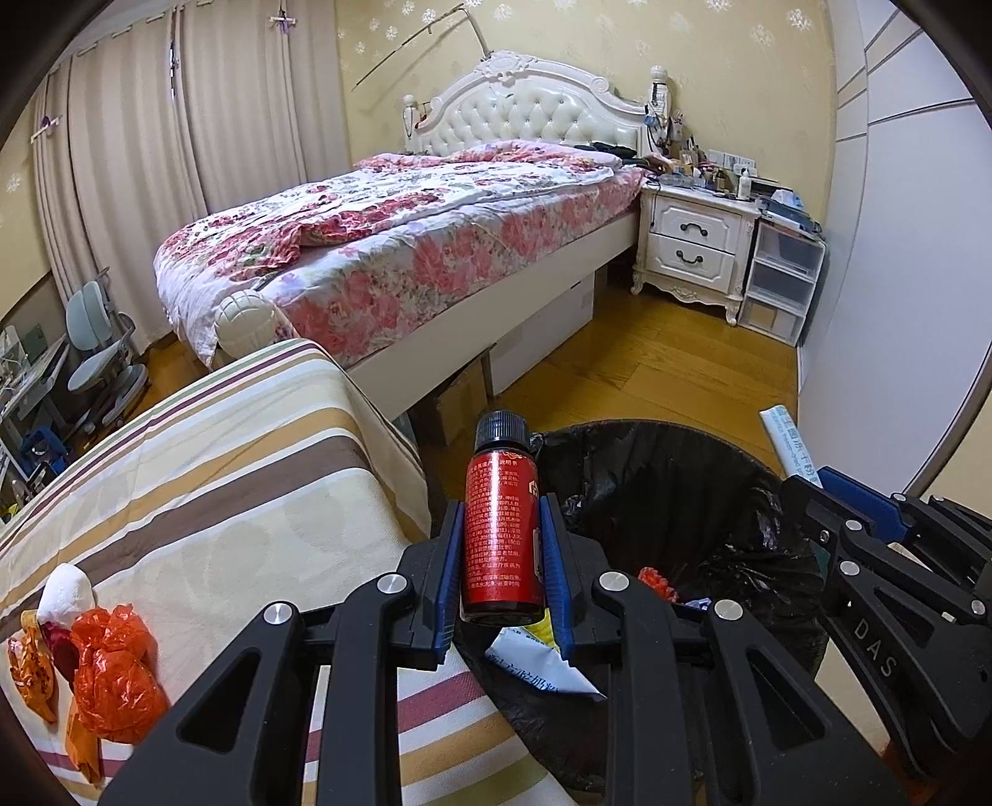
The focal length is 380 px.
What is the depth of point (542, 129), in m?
1.687
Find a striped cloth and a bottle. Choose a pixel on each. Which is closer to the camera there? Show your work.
Striped cloth: pixel (263, 485), depth ≈ 18.3 cm
Bottle: pixel (501, 552), depth ≈ 9.6 cm
Comparison: 9.6 < 18.3
Closer: bottle
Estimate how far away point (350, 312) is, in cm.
59.1
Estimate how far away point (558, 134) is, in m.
1.662
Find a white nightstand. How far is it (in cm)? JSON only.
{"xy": [694, 247], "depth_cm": 136.0}
